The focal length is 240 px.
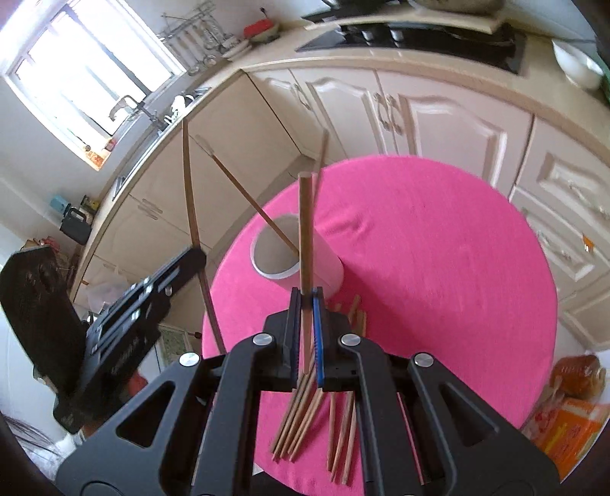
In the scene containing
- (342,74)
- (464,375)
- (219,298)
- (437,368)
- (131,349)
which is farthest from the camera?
(342,74)

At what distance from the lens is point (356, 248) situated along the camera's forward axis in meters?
0.334

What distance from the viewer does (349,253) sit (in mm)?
335

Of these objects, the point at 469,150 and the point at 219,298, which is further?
the point at 469,150

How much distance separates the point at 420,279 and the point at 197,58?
1.778m

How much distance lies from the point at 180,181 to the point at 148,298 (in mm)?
1158

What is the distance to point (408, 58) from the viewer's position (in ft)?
1.235

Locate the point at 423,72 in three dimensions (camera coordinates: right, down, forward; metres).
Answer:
(0.250, -0.349, 0.369)

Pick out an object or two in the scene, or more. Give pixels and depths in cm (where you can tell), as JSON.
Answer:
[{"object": "bottle", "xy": [580, 374]}, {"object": "round pink table", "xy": [419, 267], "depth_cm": 27.9}, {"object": "orange packet", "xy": [572, 427]}, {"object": "white cup", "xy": [275, 263], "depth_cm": 29.0}]

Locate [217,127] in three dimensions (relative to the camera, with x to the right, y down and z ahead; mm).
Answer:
(-458, -550, 1052)

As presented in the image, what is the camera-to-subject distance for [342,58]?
505 millimetres

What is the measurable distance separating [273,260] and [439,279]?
0.695 ft

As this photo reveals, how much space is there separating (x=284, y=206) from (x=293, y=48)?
2.554ft

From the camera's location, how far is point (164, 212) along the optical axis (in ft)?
3.596

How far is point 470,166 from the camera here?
496mm

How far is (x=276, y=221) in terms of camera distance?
27.9 centimetres

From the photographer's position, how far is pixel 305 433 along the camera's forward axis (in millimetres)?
228

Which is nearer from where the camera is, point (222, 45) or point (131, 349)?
point (131, 349)
